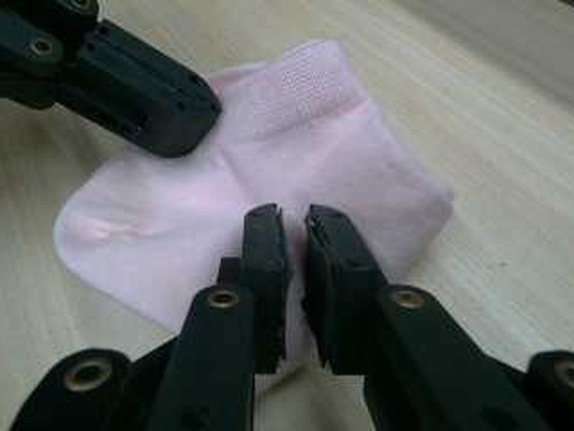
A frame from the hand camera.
[request] What's the range from the camera to the spot at [320, 180] (cm)?
[reply] approx. 9.8 cm
[request] closest to cam between the spot at [427, 343] and the spot at [167, 282]?
[reply] the spot at [427, 343]
[request] Give the 3D distance separating the spot at [449, 43] and the spot at [320, 180]. I need it in cm.
[reply] approx. 9.6 cm
[request] How far from the camera would you say the spot at [235, 99] is (cm)?
[reply] approx. 10.2 cm
[request] Work out how far the spot at [494, 142] is from the camera's viewpoint. I need it in cm.
[reply] approx. 13.3 cm
